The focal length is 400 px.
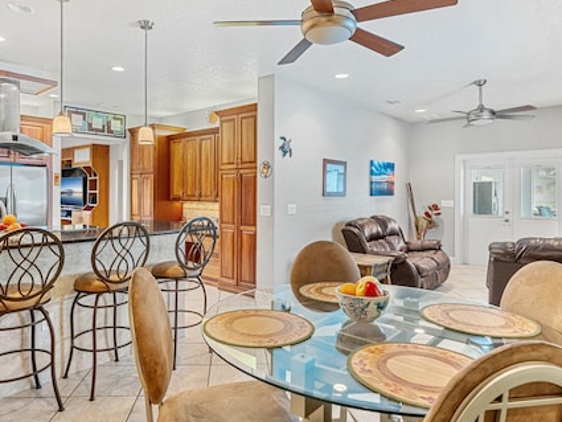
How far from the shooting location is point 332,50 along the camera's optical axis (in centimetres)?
388

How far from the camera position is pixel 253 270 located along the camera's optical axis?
513cm

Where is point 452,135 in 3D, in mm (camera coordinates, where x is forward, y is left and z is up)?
(7603, -3114, 1389)

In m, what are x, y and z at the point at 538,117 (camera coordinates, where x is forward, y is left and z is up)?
(6.75, -4.10, 1.51)

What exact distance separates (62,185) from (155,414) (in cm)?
748

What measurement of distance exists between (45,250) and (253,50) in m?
2.56

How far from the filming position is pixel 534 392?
0.87 m

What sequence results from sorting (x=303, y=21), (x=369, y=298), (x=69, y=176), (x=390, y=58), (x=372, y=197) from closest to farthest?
(x=369, y=298) → (x=303, y=21) → (x=390, y=58) → (x=372, y=197) → (x=69, y=176)

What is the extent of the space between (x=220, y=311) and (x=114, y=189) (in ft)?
21.2

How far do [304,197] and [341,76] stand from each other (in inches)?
60.4

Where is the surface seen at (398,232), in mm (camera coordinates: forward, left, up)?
(6370, -1780, -314)

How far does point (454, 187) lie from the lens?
7582 millimetres

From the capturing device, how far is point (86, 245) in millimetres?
2936

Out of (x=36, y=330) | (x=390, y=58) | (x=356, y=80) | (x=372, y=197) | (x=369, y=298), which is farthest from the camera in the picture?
(x=372, y=197)

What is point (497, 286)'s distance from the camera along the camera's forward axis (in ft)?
11.1

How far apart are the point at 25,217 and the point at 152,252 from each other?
295cm

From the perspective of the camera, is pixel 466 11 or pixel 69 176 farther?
pixel 69 176

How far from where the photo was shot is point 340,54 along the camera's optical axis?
4008 millimetres

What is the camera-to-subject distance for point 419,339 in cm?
166

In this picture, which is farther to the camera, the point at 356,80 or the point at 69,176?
the point at 69,176

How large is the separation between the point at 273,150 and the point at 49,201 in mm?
3356

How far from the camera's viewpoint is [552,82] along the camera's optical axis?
521cm

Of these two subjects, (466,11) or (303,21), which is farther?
(466,11)
